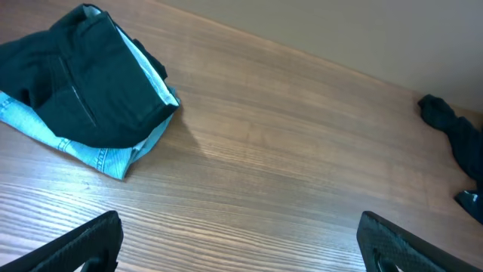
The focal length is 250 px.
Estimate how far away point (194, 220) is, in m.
0.423
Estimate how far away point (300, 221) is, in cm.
47.9
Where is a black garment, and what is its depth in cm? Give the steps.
Position in the image: (72, 75)
Edges: (39, 32), (128, 147)
Apparent size = √((128 - 39)² + (147 - 32)²) = 145 px
Physical size ≈ 20.4 cm
Depth = focal length × physical size / apparent size = 250 × 20.4 / 145 = 35.2 cm
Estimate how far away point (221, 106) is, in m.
0.536
